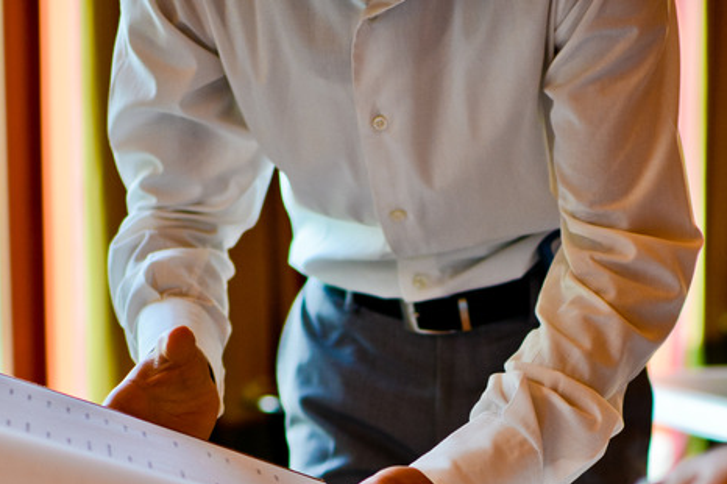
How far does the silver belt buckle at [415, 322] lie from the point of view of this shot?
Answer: Close to 5.3 ft.
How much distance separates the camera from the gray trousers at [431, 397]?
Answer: I'd say 5.3 ft.
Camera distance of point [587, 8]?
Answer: I'd say 4.7 ft.
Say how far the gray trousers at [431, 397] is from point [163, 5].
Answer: I'd say 1.4 ft.
